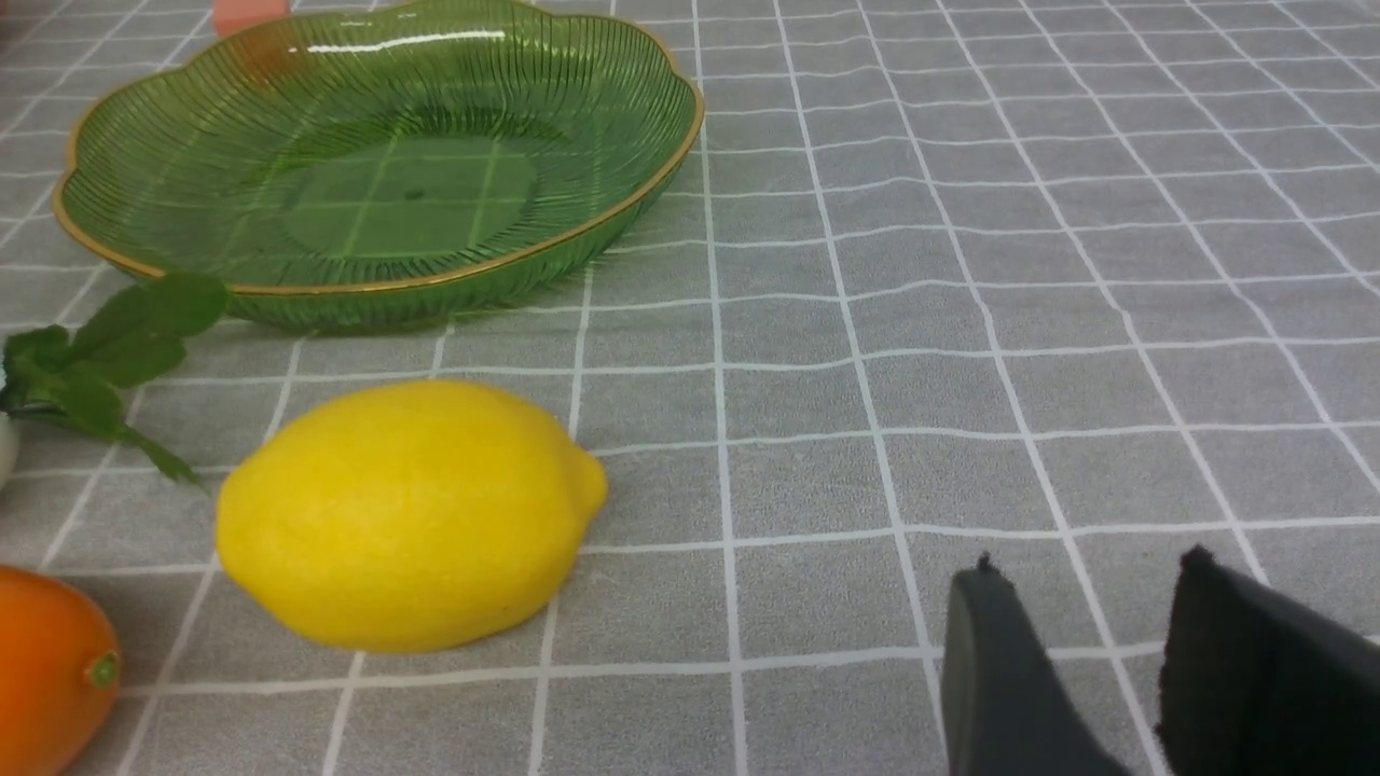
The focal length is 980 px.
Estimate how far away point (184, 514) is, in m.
0.287
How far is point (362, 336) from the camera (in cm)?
34.5
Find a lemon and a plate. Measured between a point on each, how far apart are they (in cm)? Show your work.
Lemon: pixel (404, 513), depth ≈ 21.6 cm
Plate: pixel (385, 163), depth ≈ 43.8 cm
Gap across the image ≈ 15.3 cm
Depth gap = 43.8 − 21.6 = 22.2 cm
Total distance = √(gap across the image² + depth gap²) = √(15.3² + 22.2²) = 27.0 cm
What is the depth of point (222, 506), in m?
0.228
